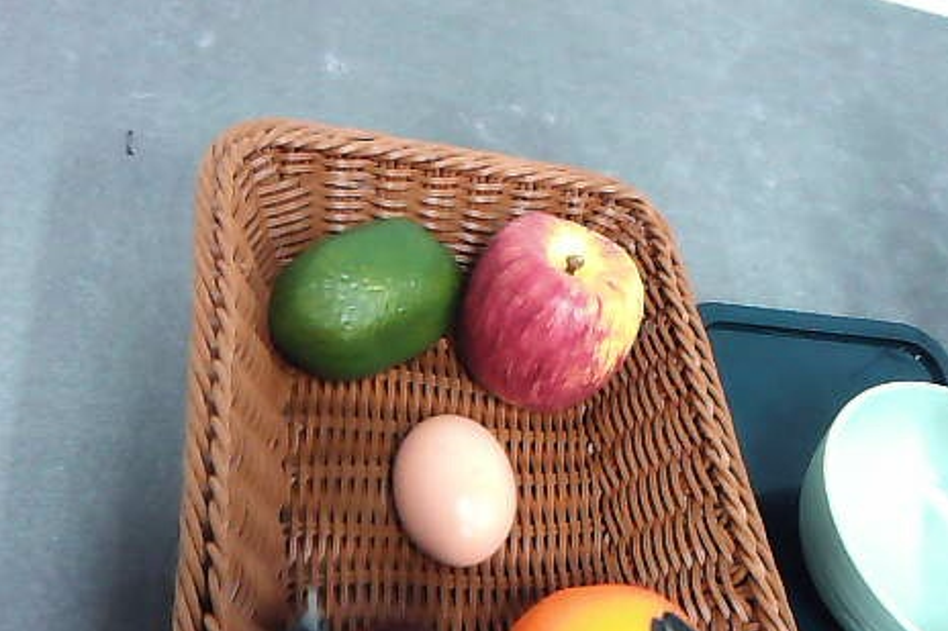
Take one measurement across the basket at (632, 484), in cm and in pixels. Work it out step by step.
Physical size: about 19.9 cm
Endpoints: (189, 418), (730, 423)
Size in the image = sqrt((730 - 189)^2 + (423 - 418)^2) = 541 px
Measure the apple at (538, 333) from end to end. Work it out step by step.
Physical size: about 7.5 cm
Endpoints: (506, 399), (590, 231)
Size in the image = sqrt((590 - 506)^2 + (399 - 231)^2) = 188 px
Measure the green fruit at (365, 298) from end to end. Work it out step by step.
Physical size: about 7.5 cm
Endpoints: (273, 338), (453, 261)
Size in the image = sqrt((453 - 273)^2 + (338 - 261)^2) = 196 px
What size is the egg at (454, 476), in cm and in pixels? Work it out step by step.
Physical size: about 5.6 cm
Endpoints: (454, 415), (454, 564)
Size in the image = 564 - 415 = 149 px
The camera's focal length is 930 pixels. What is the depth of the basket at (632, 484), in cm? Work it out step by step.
Distance from the camera = focal length * physical size / size in the image = 930 * 19.9 / 541 = 34.2 cm
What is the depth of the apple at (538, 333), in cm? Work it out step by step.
Distance from the camera = focal length * physical size / size in the image = 930 * 7.5 / 188 = 37.1 cm
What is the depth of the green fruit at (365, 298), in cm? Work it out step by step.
Distance from the camera = focal length * physical size / size in the image = 930 * 7.5 / 196 = 35.6 cm
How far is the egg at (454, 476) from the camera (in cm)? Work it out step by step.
Distance from the camera = focal length * physical size / size in the image = 930 * 5.6 / 149 = 35.0 cm
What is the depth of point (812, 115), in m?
0.619
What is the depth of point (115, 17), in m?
0.464
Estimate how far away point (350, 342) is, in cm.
34.1
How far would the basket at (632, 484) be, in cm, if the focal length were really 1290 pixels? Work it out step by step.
Distance from the camera = focal length * physical size / size in the image = 1290 * 19.9 / 541 = 47.5 cm
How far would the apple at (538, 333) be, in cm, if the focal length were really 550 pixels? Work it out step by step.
Distance from the camera = focal length * physical size / size in the image = 550 * 7.5 / 188 = 21.9 cm
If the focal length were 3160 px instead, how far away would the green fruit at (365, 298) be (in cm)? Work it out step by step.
Distance from the camera = focal length * physical size / size in the image = 3160 * 7.5 / 196 = 120.9 cm
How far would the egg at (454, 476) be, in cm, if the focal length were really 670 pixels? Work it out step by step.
Distance from the camera = focal length * physical size / size in the image = 670 * 5.6 / 149 = 25.2 cm
